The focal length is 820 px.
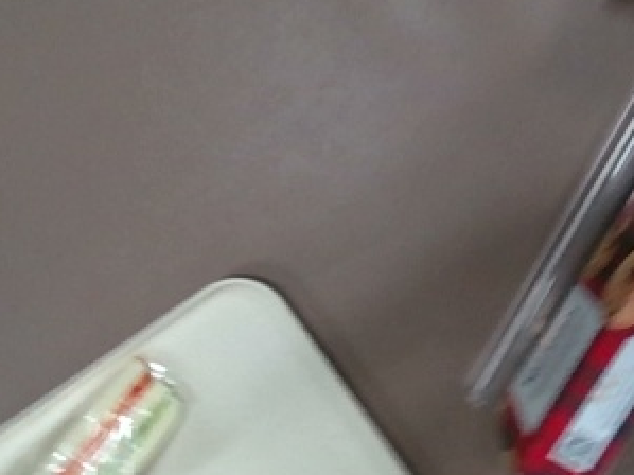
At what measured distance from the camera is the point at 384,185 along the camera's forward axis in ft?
1.637

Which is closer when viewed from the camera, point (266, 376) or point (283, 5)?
point (283, 5)

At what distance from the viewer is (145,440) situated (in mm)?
542

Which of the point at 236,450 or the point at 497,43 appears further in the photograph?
the point at 236,450

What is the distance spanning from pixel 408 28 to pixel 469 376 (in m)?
0.217

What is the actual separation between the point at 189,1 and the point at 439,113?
0.538 feet

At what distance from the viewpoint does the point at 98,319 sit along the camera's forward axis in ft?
1.762

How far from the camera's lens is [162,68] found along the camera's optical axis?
50.7 cm

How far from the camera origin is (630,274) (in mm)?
389

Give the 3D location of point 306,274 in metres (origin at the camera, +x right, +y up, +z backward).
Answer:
(-0.006, -0.023, -0.514)

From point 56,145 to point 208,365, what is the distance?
0.551ft

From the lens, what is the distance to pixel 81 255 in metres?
0.532

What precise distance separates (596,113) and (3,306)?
0.394 meters

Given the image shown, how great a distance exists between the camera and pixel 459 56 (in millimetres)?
481

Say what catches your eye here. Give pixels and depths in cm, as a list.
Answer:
- tray (308, 448): 53.0 cm

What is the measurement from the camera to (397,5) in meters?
0.482

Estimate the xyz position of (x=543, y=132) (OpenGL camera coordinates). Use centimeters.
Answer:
(13.6, 6.3, -48.0)
